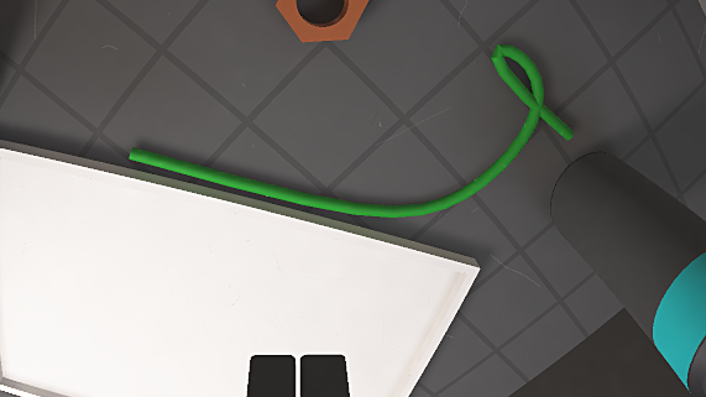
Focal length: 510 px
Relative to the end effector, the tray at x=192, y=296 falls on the left.
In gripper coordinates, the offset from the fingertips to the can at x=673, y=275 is 137 millimeters to the right, 11 millimeters up and 29 millimeters forward.
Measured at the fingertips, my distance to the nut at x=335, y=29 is 136 millimeters.
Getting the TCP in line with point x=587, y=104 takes 146 millimeters to the right and 49 millimeters up.
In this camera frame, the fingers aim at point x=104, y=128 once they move up.
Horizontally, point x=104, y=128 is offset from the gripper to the left.
